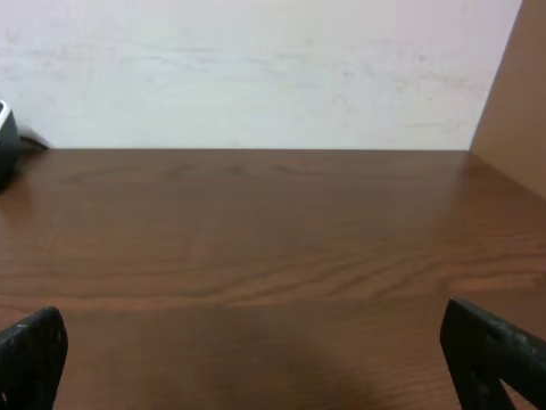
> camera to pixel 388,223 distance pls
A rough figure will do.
Approximately 0.45m.
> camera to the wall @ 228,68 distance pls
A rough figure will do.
Approximately 0.52m.
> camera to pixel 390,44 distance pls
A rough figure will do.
Approximately 0.55m.
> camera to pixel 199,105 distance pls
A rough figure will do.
Approximately 0.54m.
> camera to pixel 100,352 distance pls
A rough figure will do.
Approximately 0.26m.
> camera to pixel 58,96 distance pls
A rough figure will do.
Approximately 0.50m.
